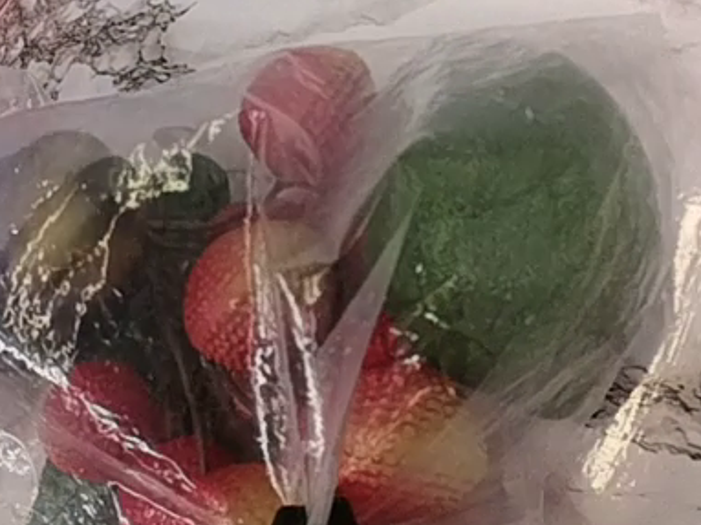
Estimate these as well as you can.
how far pixel <207, 46> from pixel <564, 469>
Measure in centimetres. A rough figure will do. Tell me briefly. Answer: approx 23 centimetres
What's the camera's distance to pixel <418, 2>, in centimetres? A rough figure will do. Answer in a sentence. Answer: Its depth is about 23 centimetres.
How far off is pixel <665, 458> from whoever took this picture, in centimetres? A rough figure will do. Tell me briefly. Answer: Maybe 15 centimetres.
Checking: how far is pixel <207, 46> from my camera right now, in centimetres? A rough figure will do. Tell me briefly. Answer: Depth: 28 centimetres.
More than 6.9 centimetres between the camera and pixel <564, 469>? Reply YES or NO. Answer: YES
What's the z-distance of pixel <668, 458> from the camera, in centimetres? A rough figure will do. Tell me briefly. Answer: 15 centimetres.
Depth to pixel <489, 280>, please. Measure in centimetres. A rough figure will do. Answer in a sentence. Answer: I'd estimate 12 centimetres.
